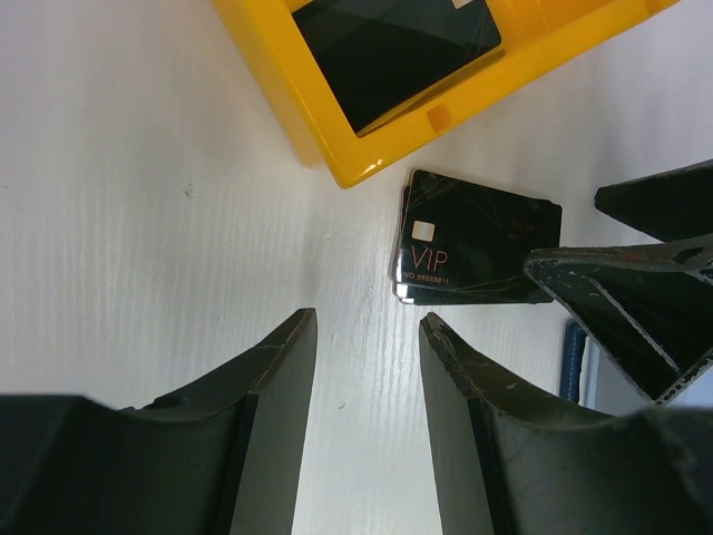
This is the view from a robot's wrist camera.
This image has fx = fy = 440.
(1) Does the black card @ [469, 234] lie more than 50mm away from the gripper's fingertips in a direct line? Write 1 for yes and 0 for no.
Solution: 1
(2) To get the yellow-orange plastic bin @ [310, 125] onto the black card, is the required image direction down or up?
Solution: Down.
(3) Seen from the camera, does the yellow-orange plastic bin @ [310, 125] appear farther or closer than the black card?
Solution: Closer.
